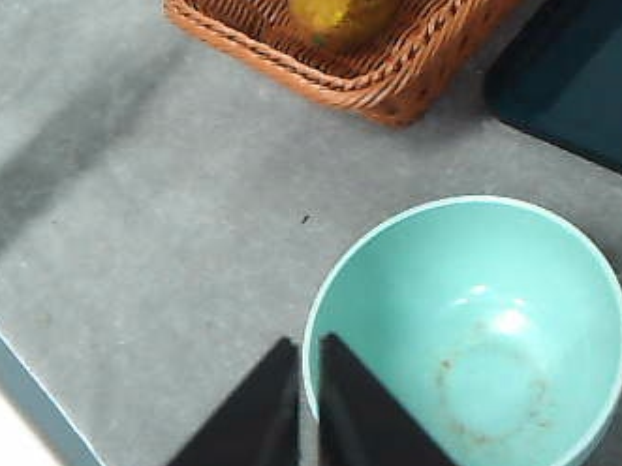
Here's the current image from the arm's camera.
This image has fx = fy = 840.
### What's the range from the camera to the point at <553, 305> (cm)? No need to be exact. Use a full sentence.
The camera sees the point at <553, 305> at a depth of 35cm.

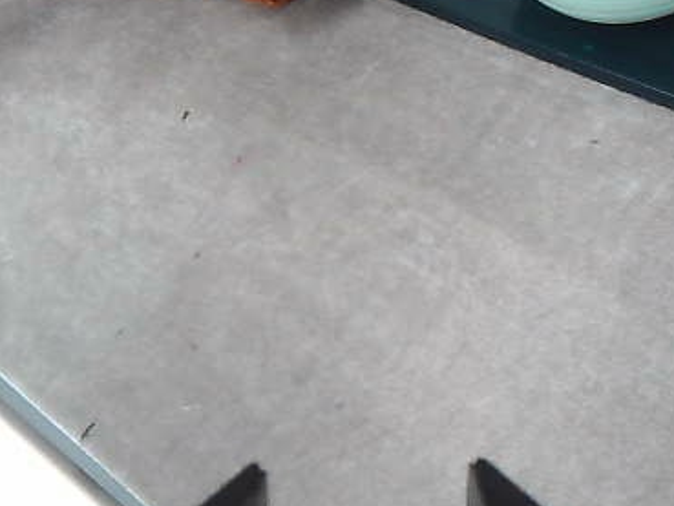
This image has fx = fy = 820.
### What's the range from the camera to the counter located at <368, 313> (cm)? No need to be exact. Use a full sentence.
The camera sees the counter located at <368, 313> at a depth of 34cm.

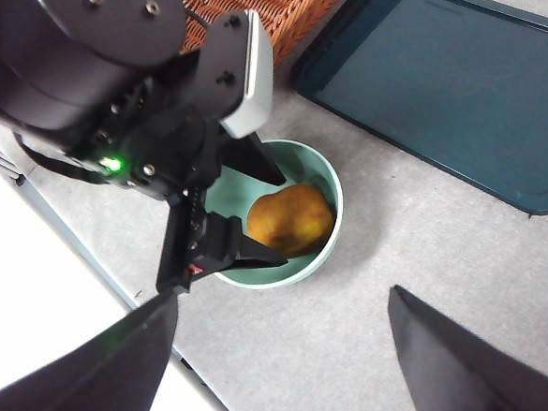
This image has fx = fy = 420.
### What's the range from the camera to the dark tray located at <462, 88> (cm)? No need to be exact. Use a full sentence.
The camera sees the dark tray located at <462, 88> at a depth of 36cm.

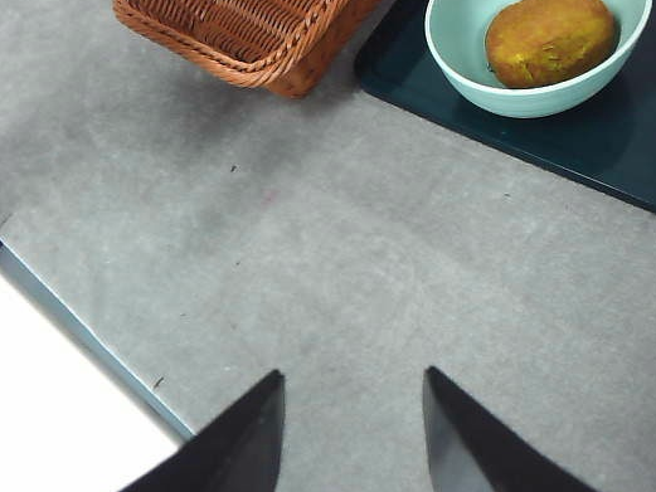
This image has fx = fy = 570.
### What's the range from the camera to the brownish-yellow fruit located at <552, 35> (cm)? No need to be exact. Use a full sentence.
The camera sees the brownish-yellow fruit located at <552, 35> at a depth of 31cm.

